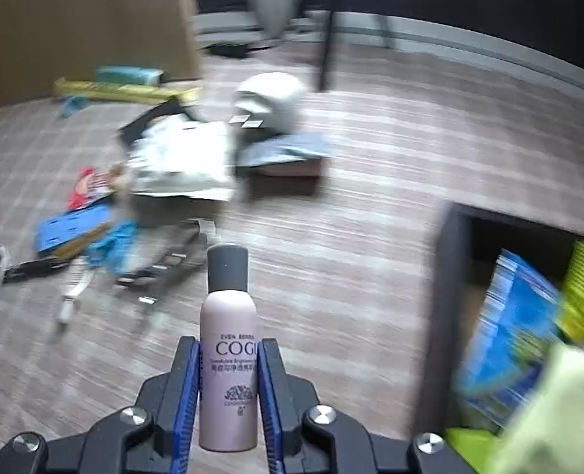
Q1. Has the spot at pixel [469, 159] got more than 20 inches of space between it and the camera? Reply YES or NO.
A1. NO

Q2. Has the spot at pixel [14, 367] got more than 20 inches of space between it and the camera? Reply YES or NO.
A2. NO

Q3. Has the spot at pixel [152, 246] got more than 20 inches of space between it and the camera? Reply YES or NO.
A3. NO

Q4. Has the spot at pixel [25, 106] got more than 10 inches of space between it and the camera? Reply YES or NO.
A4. YES

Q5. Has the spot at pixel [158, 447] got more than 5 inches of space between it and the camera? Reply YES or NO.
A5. NO

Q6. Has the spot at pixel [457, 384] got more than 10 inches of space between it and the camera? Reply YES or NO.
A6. NO

